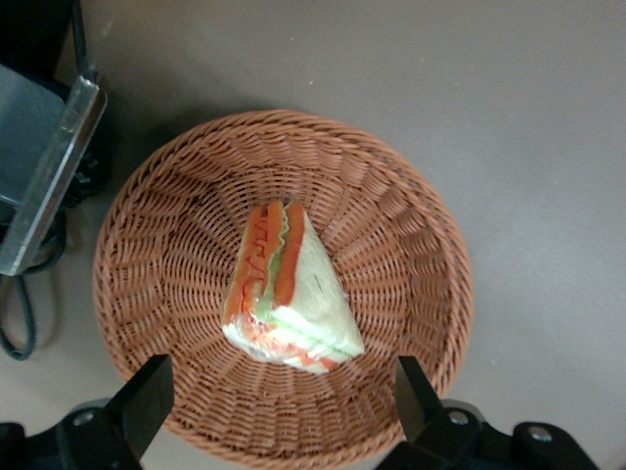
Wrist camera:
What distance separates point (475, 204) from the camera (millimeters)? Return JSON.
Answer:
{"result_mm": 314}
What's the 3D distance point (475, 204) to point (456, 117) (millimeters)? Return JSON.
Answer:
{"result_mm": 72}
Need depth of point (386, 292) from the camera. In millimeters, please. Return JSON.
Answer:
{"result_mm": 319}
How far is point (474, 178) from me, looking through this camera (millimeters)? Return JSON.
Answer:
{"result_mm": 310}
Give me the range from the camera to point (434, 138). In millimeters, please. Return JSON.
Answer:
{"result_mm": 306}
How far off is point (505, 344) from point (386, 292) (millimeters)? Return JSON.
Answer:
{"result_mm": 122}
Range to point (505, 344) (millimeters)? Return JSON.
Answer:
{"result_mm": 339}
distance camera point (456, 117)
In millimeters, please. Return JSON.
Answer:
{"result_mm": 301}
